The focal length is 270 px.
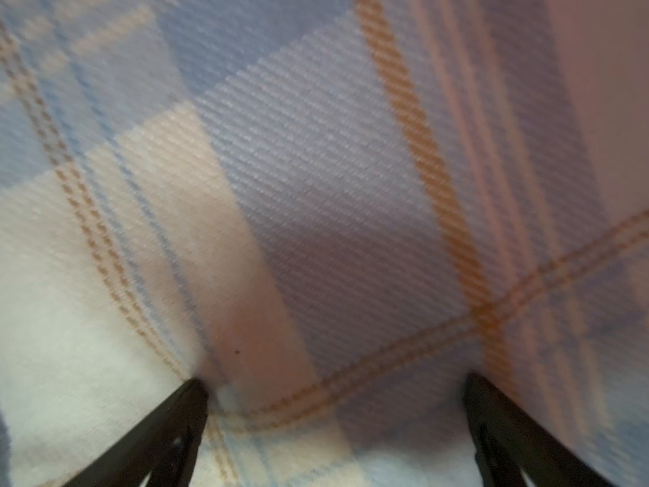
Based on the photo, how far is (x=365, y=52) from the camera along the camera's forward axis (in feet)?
0.284

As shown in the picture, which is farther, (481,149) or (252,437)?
(252,437)

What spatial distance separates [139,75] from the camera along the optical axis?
88 mm

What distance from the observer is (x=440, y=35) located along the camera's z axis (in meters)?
0.086

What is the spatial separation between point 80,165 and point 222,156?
0.046 m

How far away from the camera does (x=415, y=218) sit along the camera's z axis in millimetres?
99

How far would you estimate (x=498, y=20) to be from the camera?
8.6 centimetres

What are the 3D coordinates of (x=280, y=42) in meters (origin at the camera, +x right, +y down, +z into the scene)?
(-0.014, -0.059, 0.086)

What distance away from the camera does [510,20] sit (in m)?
0.086

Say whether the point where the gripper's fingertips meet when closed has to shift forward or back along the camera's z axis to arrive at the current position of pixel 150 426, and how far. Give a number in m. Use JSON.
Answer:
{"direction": "back", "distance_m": 0.023}

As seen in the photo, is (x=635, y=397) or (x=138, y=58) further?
(x=635, y=397)

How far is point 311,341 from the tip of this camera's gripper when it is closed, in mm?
20

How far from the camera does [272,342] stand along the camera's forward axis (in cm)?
10.9

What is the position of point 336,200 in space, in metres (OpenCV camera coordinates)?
(0.005, -0.015, 0.098)

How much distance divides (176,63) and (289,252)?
6.8 cm

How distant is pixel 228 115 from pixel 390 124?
5.4 cm

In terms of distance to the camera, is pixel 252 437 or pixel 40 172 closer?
pixel 40 172

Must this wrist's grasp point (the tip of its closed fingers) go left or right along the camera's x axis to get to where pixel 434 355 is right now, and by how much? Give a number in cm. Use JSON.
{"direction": "right", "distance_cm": 4.1}

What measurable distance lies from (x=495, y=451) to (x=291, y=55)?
130mm

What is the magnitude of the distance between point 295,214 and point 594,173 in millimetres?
107

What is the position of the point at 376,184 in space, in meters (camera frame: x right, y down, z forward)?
(0.019, -0.020, 0.096)

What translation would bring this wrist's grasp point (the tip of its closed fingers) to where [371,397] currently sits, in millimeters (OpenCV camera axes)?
(16, 9, 15)

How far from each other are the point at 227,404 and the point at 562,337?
13.5 centimetres

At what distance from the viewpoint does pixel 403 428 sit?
11.2 cm

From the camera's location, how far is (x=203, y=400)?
0.096 meters
